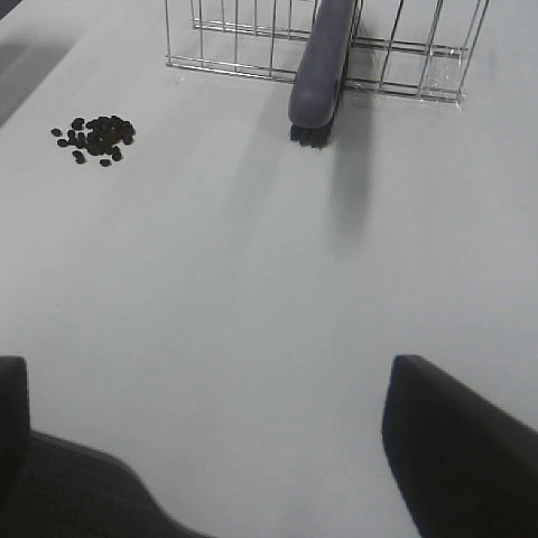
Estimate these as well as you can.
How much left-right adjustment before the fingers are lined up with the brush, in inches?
3.0 in to the right.
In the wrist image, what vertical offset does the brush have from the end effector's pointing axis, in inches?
2.1 in up.
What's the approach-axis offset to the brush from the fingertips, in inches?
10.5 in.
